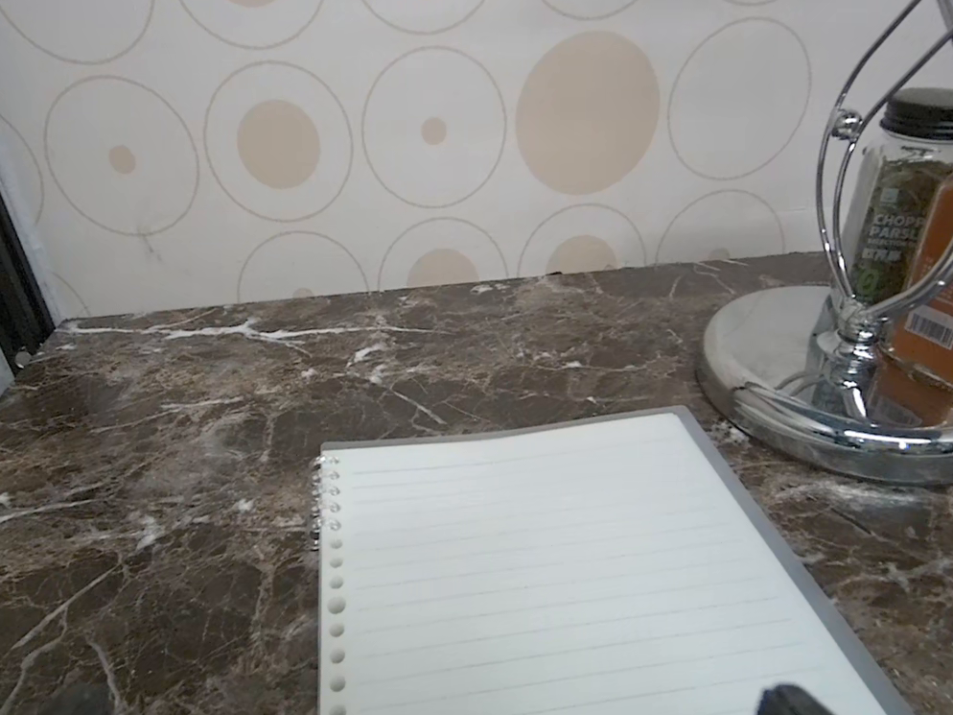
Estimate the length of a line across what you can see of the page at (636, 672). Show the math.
Real span ≈ 18.3 cm
Opposite edges: (320, 675), (854, 670)
Span in the image = √((854 - 320)² + (675 - 670)²) = 534 px
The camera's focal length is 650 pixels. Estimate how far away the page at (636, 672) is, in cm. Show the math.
Depth = focal length · real span / span in the image = 650 · 18.3 / 534 = 22.3 cm
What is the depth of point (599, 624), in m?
0.236
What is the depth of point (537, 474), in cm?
30.2
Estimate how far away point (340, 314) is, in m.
0.450
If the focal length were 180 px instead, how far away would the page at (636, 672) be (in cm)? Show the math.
Depth = focal length · real span / span in the image = 180 · 18.3 / 534 = 6.2 cm
